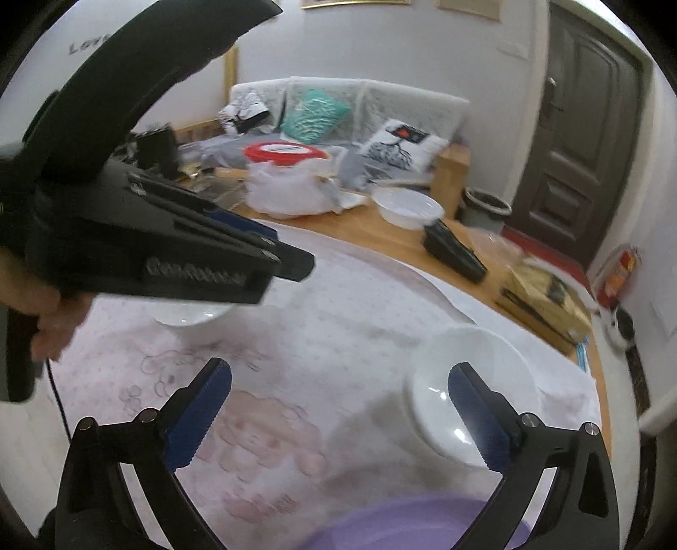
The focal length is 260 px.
Between the white plate at (191, 315) and point (203, 113), how far is it? -> ~230.4 cm
i need the depth for point (290, 77) -> ~147.3 cm
Roughly how far is the white bowl at (494, 371) from point (185, 336) in the actual scene? -> ~28.2 cm
